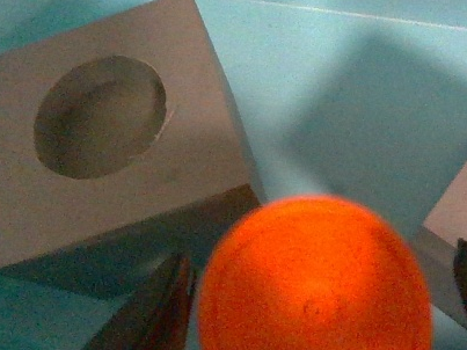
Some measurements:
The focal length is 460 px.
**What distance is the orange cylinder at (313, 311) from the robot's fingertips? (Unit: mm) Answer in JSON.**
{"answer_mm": 12}

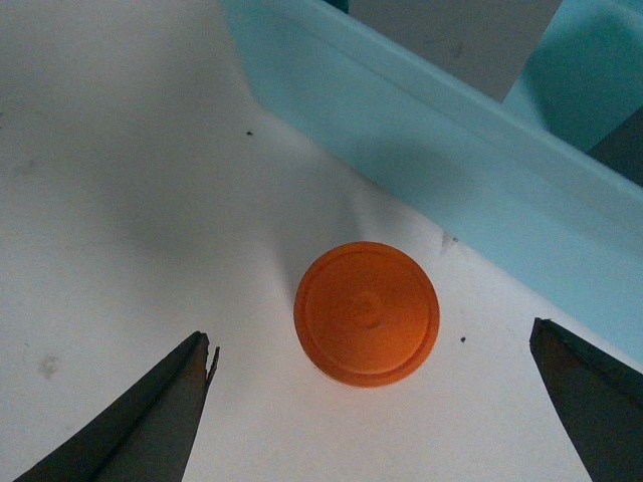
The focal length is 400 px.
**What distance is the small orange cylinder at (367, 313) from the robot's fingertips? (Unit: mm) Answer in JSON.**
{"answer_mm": 25}

